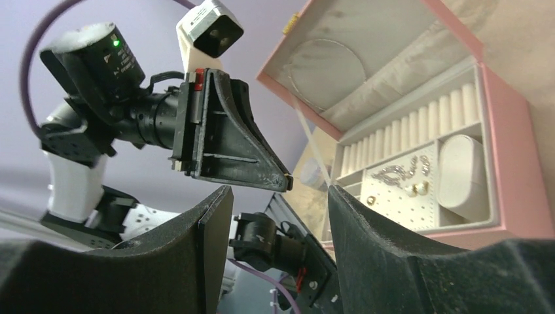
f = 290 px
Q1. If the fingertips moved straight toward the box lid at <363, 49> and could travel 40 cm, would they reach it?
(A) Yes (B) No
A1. A

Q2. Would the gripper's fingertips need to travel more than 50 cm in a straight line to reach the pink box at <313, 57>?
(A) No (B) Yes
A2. A

